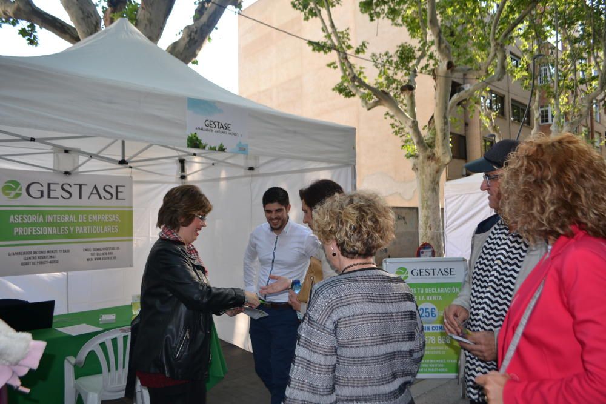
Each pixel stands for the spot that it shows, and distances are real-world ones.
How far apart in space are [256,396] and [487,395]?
10.6ft

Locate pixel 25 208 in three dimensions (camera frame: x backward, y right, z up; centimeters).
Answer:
(-436, -295, -6)

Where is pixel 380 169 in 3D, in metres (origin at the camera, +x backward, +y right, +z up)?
(-16.61, 3.16, 1.33)

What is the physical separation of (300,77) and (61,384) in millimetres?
18599

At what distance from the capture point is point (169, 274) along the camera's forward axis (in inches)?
81.7

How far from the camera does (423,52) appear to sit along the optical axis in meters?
10.6

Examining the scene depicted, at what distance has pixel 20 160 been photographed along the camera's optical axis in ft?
15.7

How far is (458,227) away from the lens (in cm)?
1002

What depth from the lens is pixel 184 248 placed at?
2234mm

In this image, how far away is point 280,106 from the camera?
21.1 m

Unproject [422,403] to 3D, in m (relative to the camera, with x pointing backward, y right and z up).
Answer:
(-3.58, 1.05, -1.76)

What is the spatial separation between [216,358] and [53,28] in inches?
288

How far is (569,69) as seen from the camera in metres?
12.3

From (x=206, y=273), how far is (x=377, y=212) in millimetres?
1352

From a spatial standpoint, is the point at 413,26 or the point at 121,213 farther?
the point at 413,26

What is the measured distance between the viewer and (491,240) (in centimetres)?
199

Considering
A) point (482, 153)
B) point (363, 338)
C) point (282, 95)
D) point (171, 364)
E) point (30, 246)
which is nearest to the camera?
point (363, 338)

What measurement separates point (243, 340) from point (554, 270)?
15.2 feet

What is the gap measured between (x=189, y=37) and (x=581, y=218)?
24.2 ft

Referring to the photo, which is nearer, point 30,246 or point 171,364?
point 171,364

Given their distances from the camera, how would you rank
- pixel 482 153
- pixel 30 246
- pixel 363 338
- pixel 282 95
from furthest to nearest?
pixel 282 95 > pixel 482 153 > pixel 30 246 > pixel 363 338

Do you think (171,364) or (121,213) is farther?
(121,213)

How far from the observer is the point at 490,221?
2.29m
